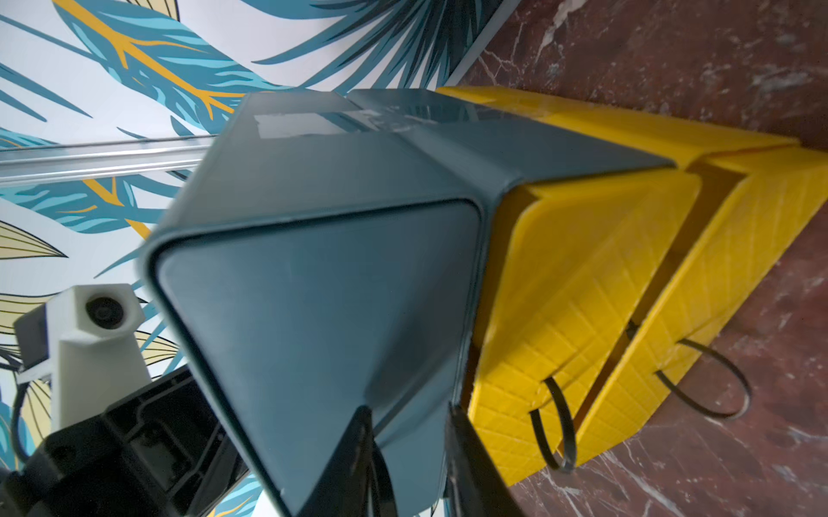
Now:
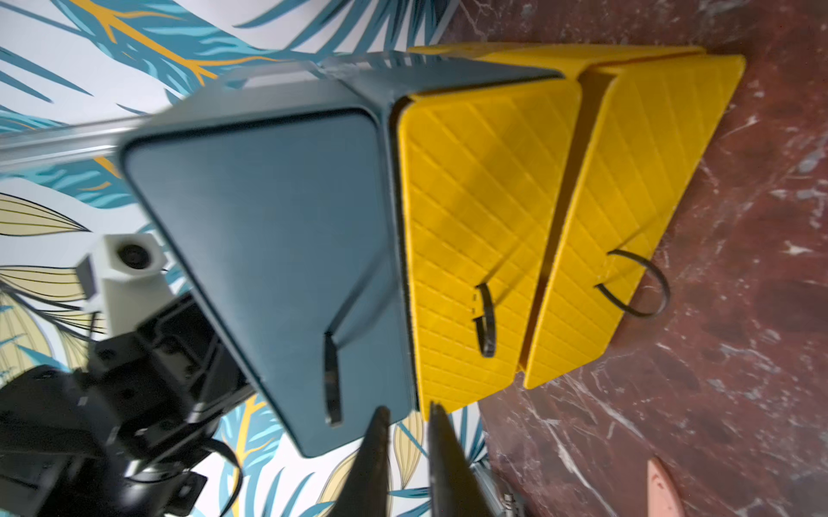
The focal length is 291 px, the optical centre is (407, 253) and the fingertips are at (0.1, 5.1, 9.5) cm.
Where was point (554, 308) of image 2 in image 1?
[611, 397]
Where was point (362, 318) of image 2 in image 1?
[413, 417]
